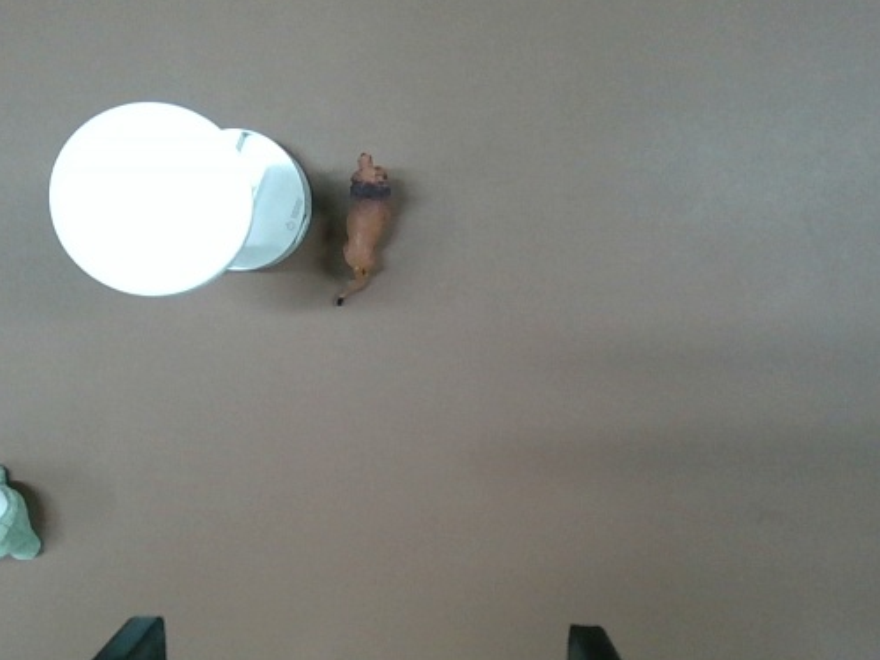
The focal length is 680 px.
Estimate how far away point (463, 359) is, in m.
0.641
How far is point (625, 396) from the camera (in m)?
0.645
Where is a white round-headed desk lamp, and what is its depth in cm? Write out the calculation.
Position in the image: (141, 199)
Edges: (147, 102), (205, 281)
Span in the image = √((205 - 147)² + (281 - 102)²) = 188 px
Actual span ≈ 10.7 cm
Distance = focal length × actual span / span in the image = 680 × 10.7 / 188 = 38.7 cm
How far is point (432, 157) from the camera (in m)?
0.604
